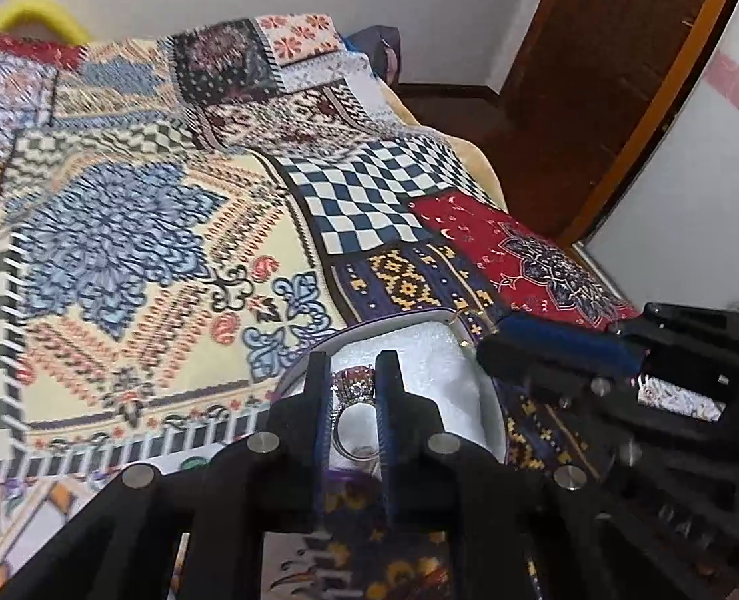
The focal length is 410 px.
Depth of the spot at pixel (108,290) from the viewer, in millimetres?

179 mm or so.

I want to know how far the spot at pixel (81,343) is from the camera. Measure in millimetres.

Roughly 162 mm.

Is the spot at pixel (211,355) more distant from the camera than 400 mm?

no

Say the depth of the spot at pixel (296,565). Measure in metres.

Somewhere near 0.145 m.

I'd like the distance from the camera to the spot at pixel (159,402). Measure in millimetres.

I'd estimate 162 mm.

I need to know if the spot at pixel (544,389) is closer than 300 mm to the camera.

yes

